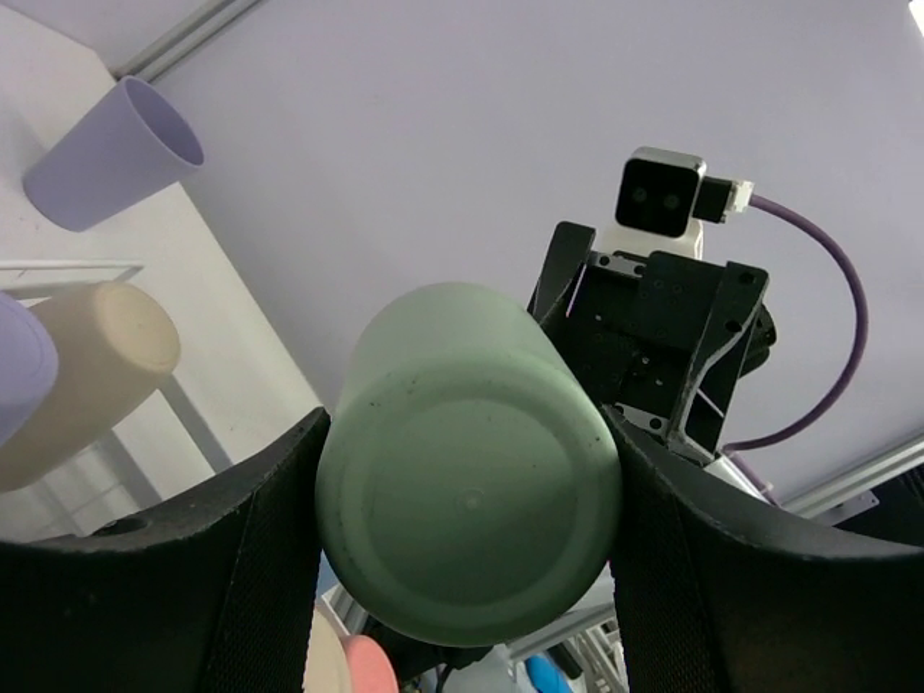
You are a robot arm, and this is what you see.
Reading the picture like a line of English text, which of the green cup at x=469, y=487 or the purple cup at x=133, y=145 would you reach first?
The purple cup.
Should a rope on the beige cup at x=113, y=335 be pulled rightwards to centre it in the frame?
Yes.
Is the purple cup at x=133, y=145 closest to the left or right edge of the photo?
Left.
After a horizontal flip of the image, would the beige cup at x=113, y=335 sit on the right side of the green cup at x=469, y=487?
Yes.
